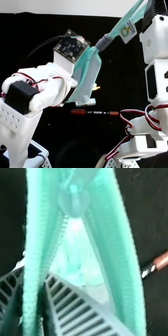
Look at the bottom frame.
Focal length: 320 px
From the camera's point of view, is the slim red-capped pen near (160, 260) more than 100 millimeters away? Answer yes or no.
Yes.
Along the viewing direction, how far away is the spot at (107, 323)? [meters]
0.099 meters.
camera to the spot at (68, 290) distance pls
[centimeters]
11.8 centimeters.
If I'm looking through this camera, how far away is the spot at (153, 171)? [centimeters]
33.9 centimeters.
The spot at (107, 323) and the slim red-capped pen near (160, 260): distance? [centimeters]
23.8 centimeters.
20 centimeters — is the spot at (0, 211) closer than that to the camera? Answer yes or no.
No.
